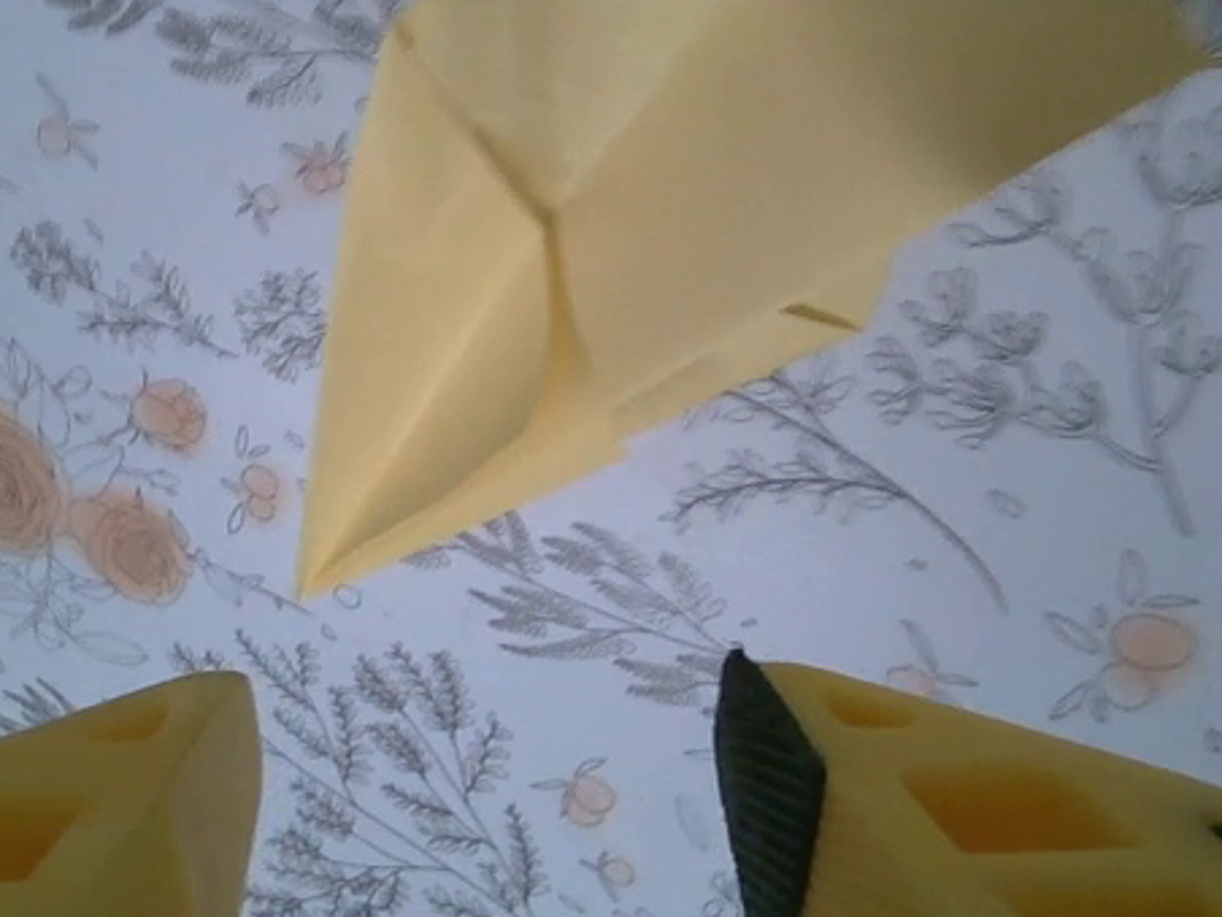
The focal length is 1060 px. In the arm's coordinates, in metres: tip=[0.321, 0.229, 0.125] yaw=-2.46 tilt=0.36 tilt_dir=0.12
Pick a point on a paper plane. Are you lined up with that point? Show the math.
Paper plane: pixel (747, 74)
Where the gripper would land: (655, 393)
Gap right in the image: about 0.013 m
Gap up in the image: about 0.053 m
Image right, in the arm's axes = (cos(yaw), sin(yaw)) = (cos(-2.46), sin(-2.46)) = (-0.777, -0.630)
Image up, in the arm's axes = (-sin(yaw), cos(yaw)) = (0.630, -0.777)
Move = gap right * image right + gap up * image up = 0.013 * (-0.777, -0.630) + 0.053 * (0.630, -0.777) = (0.023, -0.049) m
New position = tip + move = (0.321, 0.229) + (0.023, -0.049) = (0.344, 0.180) m
Distance to move = sqrt(0.023^2 + (-0.049)^2) = 0.054 m
Lined up (within 0.02 m)? 0.054 >= 0.02, so no
